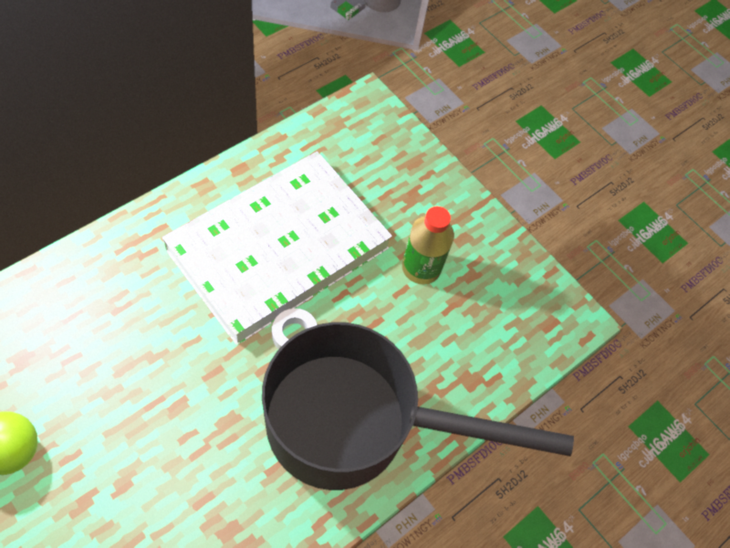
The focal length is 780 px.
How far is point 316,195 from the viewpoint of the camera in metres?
1.033

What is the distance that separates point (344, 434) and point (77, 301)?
1.216 feet

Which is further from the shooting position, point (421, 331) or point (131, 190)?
point (131, 190)

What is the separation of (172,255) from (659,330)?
1.246m

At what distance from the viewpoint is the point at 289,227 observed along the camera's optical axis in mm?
1006

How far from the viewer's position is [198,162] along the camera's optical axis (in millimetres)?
1697

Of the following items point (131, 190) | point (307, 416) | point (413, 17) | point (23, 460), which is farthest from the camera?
point (413, 17)

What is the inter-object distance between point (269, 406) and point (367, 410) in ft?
0.381

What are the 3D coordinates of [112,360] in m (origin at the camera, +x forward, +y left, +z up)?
(0.932, 0.303, -0.104)

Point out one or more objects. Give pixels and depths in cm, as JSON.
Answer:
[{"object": "book", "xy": [276, 246], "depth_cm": 99.1}, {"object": "bottle", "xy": [428, 247], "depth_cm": 94.4}, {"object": "pot", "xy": [359, 408], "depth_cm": 92.9}]

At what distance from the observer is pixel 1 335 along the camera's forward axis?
0.934m

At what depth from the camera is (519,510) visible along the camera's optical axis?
62.24 inches

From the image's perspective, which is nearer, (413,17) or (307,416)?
(307,416)

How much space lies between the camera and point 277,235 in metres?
0.999

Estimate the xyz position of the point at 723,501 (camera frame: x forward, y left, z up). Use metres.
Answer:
(1.630, -0.752, -0.478)

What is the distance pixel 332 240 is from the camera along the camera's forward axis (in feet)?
3.291

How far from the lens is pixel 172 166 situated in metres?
1.648

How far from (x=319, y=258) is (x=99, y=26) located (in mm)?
584
